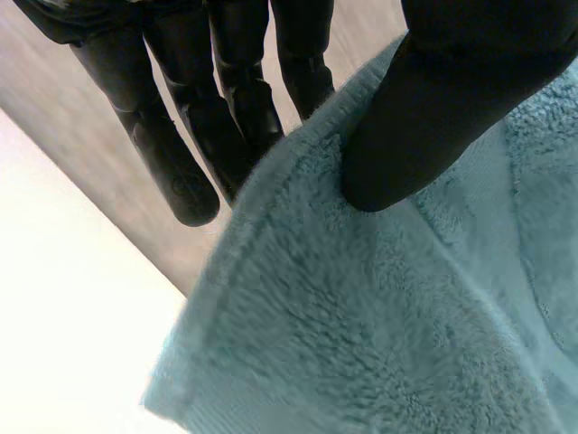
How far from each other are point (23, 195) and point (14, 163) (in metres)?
0.063

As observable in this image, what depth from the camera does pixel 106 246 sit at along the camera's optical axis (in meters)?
0.609

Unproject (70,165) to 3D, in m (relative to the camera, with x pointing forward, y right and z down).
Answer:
(0.642, -0.400, -0.099)

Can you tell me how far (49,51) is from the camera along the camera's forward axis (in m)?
0.588

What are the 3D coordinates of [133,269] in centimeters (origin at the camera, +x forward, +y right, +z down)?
(63.4, -28.1, 8.9)

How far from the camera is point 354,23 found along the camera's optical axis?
673 millimetres

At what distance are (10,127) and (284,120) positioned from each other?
1.552 feet

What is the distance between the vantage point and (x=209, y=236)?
0.733 m

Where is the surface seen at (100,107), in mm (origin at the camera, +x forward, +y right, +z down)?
(626, -337, -201)

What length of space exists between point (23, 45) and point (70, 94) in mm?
94

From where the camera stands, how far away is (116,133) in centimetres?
64.3

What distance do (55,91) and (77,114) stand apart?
0.047 meters

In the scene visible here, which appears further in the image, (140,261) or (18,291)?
(140,261)

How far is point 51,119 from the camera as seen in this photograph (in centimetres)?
61.6

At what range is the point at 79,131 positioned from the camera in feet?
2.068

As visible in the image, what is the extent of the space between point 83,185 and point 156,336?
0.313 m

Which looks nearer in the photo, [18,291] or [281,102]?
[18,291]

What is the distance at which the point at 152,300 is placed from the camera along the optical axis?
618 mm

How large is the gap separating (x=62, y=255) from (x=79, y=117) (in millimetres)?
257

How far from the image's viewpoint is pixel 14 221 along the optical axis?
0.496 meters
